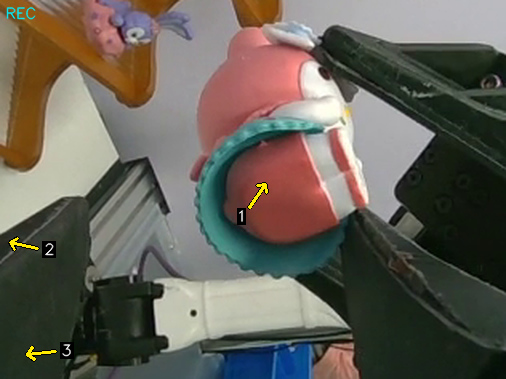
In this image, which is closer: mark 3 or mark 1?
mark 3

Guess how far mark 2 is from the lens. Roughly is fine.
110 millimetres

